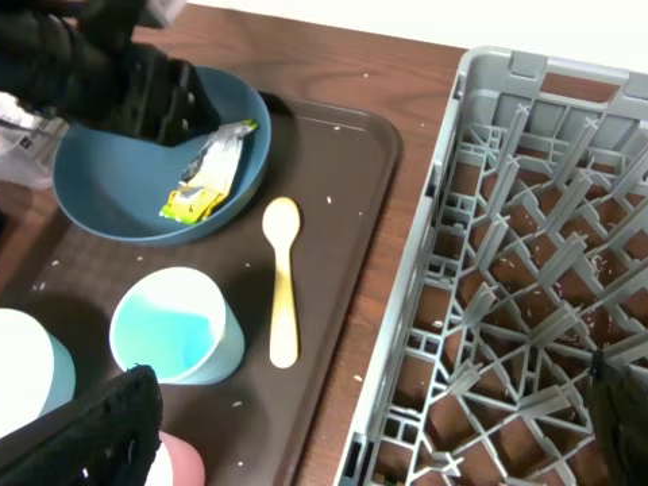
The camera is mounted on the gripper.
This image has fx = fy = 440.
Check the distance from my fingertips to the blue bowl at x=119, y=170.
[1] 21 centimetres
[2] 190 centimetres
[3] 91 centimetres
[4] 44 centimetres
4
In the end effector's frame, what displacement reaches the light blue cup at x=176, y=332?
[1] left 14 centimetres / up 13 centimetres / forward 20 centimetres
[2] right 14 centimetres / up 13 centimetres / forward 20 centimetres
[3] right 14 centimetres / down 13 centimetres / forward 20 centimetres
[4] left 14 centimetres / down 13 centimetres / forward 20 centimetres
4
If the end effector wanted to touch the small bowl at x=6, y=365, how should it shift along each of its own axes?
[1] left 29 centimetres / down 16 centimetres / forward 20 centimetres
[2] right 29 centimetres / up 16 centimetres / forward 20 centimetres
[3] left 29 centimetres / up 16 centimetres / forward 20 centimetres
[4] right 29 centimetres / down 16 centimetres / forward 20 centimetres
1
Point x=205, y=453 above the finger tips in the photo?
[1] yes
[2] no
2
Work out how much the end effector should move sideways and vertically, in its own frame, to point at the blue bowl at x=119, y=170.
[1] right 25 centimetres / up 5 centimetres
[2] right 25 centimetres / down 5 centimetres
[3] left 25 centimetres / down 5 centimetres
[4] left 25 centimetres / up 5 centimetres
3
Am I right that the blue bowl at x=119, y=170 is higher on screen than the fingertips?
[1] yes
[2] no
1
